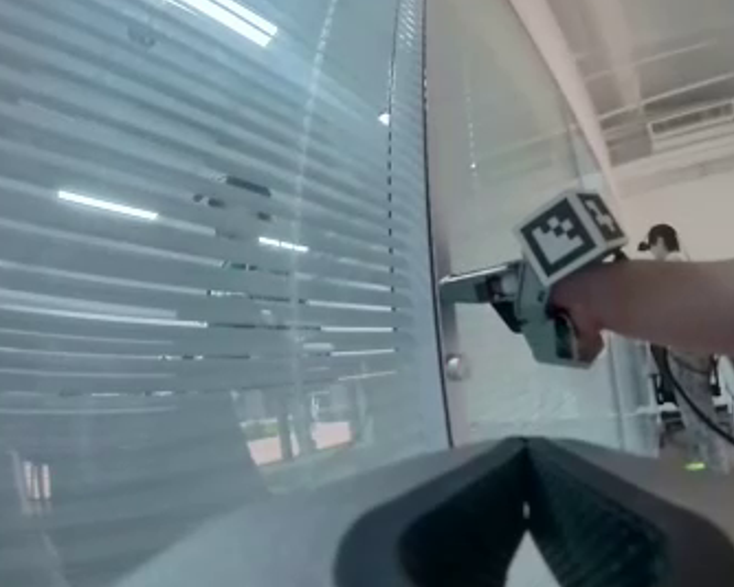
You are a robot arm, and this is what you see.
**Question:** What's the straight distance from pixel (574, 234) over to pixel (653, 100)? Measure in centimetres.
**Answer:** 328 centimetres.

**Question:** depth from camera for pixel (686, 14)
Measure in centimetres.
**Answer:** 113 centimetres.

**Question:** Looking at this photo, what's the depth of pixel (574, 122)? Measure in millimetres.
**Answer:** 1385 millimetres.

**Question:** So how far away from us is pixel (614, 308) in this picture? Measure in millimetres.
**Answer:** 216 millimetres.

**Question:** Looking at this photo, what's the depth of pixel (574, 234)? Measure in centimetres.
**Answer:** 22 centimetres.

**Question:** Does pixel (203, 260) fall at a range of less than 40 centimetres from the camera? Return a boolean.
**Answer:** True

